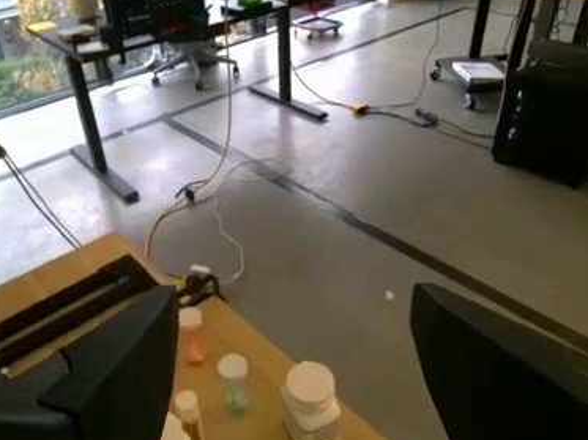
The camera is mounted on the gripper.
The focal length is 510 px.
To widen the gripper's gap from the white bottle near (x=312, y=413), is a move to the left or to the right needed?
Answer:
left
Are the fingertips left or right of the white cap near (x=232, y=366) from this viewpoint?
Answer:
right
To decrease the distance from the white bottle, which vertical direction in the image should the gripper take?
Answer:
down
